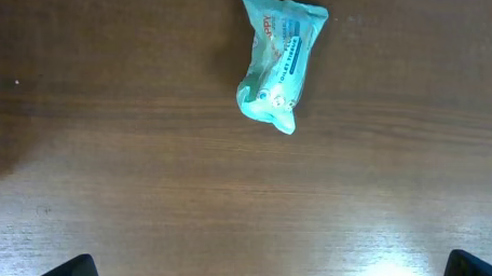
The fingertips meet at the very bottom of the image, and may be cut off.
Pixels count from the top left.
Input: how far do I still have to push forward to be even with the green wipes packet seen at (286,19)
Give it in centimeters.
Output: About 26.1 cm.
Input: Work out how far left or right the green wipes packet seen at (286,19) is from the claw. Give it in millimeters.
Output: 11 mm right.
